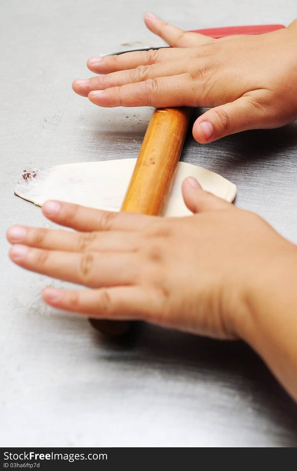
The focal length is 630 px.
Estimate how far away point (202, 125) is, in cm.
46.2
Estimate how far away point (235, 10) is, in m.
0.653
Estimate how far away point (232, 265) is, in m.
0.373
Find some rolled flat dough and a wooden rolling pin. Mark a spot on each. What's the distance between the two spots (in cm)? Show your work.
Rolled flat dough: at (110, 185), depth ≈ 48.4 cm
Wooden rolling pin: at (154, 177), depth ≈ 44.6 cm
Difference across the image ≈ 3.3 cm
Depth difference = 48.4 - 44.6 = 3.8 cm
Straight-line distance = sqrt(difference across the image^2 + depth difference^2) = sqrt(3.3^2 + 3.8^2) = 5.0 cm
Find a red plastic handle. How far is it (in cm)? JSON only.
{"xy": [239, 30], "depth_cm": 57.0}
